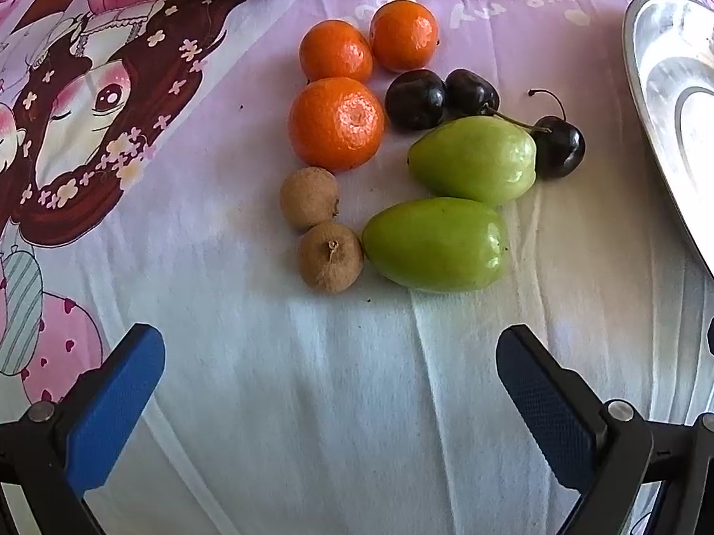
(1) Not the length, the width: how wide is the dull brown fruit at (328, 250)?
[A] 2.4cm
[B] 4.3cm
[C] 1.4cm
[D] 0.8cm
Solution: A
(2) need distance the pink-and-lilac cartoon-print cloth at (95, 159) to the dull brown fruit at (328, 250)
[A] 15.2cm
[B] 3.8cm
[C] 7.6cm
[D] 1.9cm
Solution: A
